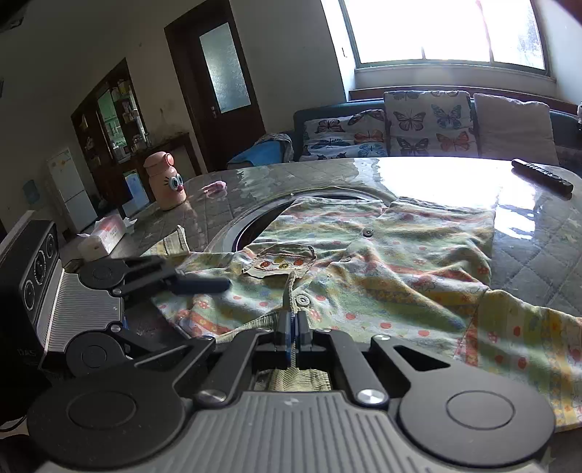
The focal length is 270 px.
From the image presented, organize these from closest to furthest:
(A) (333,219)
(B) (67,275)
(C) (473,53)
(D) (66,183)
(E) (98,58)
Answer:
(B) (67,275) → (A) (333,219) → (C) (473,53) → (E) (98,58) → (D) (66,183)

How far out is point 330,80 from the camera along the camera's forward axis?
1.781 metres

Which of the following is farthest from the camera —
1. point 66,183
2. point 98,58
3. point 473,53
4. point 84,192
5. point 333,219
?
point 84,192

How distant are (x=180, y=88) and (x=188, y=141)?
0.617m

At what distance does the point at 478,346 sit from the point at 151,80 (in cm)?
349.0

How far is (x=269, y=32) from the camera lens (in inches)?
65.64

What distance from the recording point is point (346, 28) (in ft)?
6.412

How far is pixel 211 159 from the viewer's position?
2.806 meters

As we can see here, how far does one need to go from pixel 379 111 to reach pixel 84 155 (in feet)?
15.948

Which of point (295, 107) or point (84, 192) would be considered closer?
point (295, 107)

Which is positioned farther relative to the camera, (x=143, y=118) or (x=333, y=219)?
(x=143, y=118)

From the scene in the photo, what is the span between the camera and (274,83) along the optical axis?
195.3 centimetres

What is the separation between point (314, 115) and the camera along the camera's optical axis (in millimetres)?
1873

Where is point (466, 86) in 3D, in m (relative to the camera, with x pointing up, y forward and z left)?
(1.497, 1.712, -1.587)

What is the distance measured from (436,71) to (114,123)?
4.310 m

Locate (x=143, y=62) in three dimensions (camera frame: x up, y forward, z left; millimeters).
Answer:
(2233, 2238, 1743)

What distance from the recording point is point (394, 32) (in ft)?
5.994

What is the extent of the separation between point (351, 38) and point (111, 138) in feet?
12.342

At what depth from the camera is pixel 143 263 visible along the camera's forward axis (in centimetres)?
21.8

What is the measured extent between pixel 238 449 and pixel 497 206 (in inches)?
17.76

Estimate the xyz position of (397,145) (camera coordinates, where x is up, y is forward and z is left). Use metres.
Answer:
(0.702, 1.594, -0.703)

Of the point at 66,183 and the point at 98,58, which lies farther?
the point at 66,183

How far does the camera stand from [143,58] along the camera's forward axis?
7.246 ft
